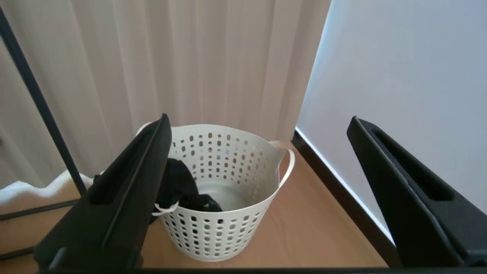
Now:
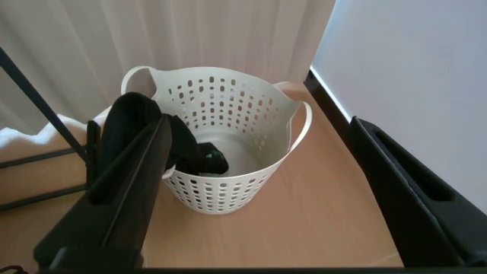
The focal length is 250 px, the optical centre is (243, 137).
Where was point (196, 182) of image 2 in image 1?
[196, 219]
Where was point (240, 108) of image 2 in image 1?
[234, 160]
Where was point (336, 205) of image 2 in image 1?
[329, 251]
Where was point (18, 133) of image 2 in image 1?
[28, 186]
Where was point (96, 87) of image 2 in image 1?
[106, 144]
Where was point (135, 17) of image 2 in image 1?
[148, 86]
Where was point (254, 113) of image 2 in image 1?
[247, 164]
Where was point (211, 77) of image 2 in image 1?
[210, 133]
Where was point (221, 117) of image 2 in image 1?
[217, 170]
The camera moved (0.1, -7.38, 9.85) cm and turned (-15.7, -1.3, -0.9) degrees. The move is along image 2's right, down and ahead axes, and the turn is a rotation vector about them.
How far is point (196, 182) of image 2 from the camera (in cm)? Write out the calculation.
In image 1: (196, 219)
Lens distortion: small
With the camera's turn undone = (196, 219) rotated by (15.7, 1.3, 0.9) degrees = (203, 147)
Disparity in y = 147 - 182 = -35 px
Pixels from centre = 147 - 137 = 10 px
Depth = (focal length · move down - pixels from centre · move ahead) / disparity = (250 · (-7.38) - 10 · 9.85) / (-35) = (-1845 - 98.5) / (-35) = -1943.5 / (-35) = 55.5 cm
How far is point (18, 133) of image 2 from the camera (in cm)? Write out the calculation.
In image 1: (28, 186)
Lens distortion: small
With the camera's turn undone = (28, 186) rotated by (15.7, 1.3, 0.9) degrees = (40, 113)
Disparity in x = 40 - 18 = 22 px
Pixels from centre = 40 - 243 = -203 px
Depth = (focal length · move right - pixels from centre · move ahead) / disparity = (250 · 0.1 - (-203) · 9.85) / 22 = (25 - (-1999.55)) / 22 = 2024.55 / 22 = 92.0 cm
